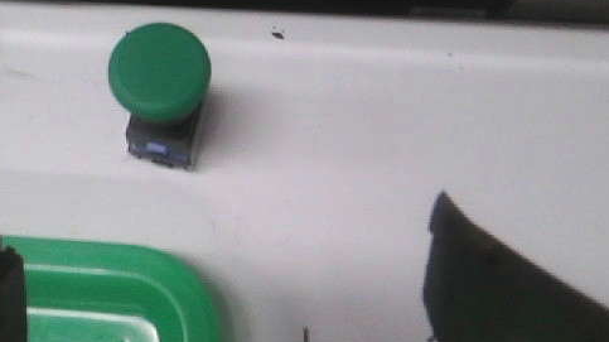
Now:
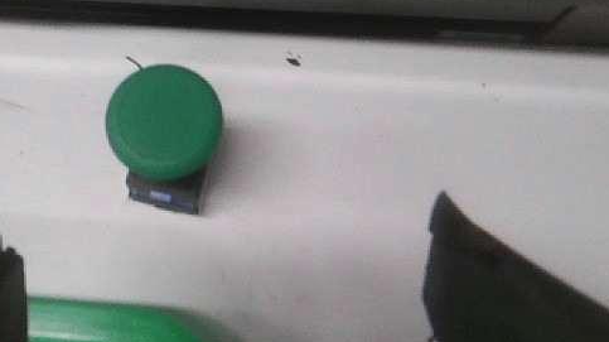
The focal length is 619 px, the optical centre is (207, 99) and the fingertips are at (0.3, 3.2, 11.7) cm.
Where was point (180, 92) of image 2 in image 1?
[173, 45]
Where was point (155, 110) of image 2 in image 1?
[151, 60]
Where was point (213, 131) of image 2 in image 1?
[205, 78]
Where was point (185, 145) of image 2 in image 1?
[180, 89]
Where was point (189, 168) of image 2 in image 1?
[183, 111]
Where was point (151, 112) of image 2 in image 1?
[148, 62]
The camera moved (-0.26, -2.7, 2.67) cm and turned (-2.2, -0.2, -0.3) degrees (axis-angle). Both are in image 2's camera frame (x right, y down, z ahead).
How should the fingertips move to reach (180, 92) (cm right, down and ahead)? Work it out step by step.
In image 1: (173, 45)
Lens distortion: small
Without the rotation = (173, 45) rotated by (2.2, 0.2, 0.3) degrees = (175, 21)
Shift in y = 21 − 92 = -71 px
Pixels from centre = 21 − 99 = -78 px
Depth = (focal length × move down − pixels from centre × move ahead) ÷ shift = (619 × (-2.7) − (-78) × 2.67) ÷ (-71) = (-1671.3 − (-208.26)) ÷ (-71) = -1463.04 ÷ (-71) = 20.6 cm
Right of the camera = (x − centre x) × depth ÷ focal length = (180 − 207) × 20.6 ÷ 619 = -0.9 cm
Down from the camera = (y − centre y) × depth ÷ focal length = (92 − 99) × 20.6 ÷ 619 = -0.2 cm
Offset = (right, down, depth) − fingertips = (-0.9, -0.2, 20.6) − (0.3, 3.2, 11.7) = (-1.2, -3.4, 8.9) cm
Between the fingers? no
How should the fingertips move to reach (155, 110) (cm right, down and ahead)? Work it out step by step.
In image 1: (151, 60)
Lens distortion: small
Without the rotation = (151, 60) rotated by (2.2, 0.2, 0.3) degrees = (153, 36)
Shift in y = 36 − 110 = -74 px
Pixels from centre = 36 − 99 = -63 px
Depth = (focal length × move down − pixels from centre × move ahead) ÷ shift = (619 × (-2.7) − (-63) × 2.67) ÷ (-74) = (-1671.3 − (-168.21)) ÷ (-74) = -1503.09 ÷ (-74) = 20.3 cm
Right of the camera = (x − centre x) × depth ÷ focal length = (155 − 207) × 20.3 ÷ 619 = -1.7 cm
Down from the camera = (y − centre y) × depth ÷ focal length = (110 − 99) × 20.3 ÷ 619 = 0.4 cm
Offset = (right, down, depth) − fingertips = (-1.7, 0.4, 20.3) − (0.3, 3.2, 11.7) = (-2.0, -2.8, 8.6) cm
Between the fingers? no
